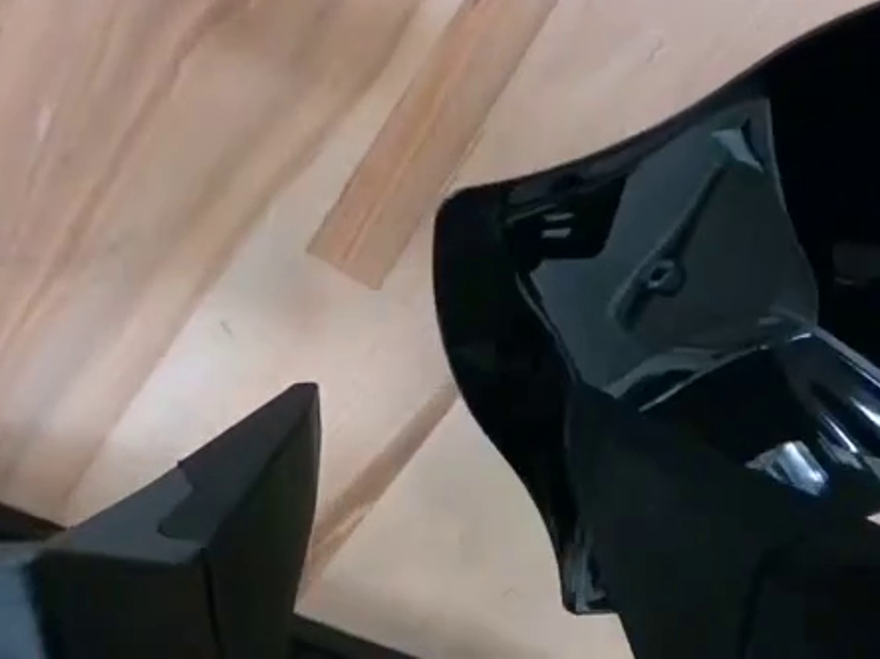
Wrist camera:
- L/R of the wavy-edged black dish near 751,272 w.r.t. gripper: right
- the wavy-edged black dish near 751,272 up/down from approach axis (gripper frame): 0.025 metres up
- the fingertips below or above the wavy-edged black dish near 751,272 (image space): below
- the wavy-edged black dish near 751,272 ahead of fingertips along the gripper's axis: 0.005 metres
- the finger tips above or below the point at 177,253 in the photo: below
